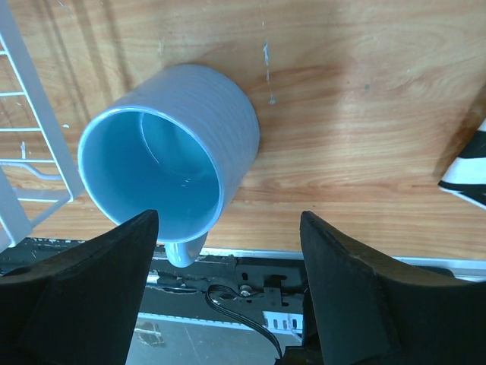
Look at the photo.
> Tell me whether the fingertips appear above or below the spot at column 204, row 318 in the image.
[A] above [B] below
A
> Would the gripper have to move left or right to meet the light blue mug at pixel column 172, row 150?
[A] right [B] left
B
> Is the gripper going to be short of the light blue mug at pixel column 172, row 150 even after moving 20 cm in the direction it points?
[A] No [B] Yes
A
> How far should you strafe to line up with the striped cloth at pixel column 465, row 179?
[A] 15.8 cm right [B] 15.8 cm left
A
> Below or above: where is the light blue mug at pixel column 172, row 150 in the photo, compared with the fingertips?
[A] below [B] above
B
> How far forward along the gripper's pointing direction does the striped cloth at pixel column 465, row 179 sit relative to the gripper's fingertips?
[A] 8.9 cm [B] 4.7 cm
B
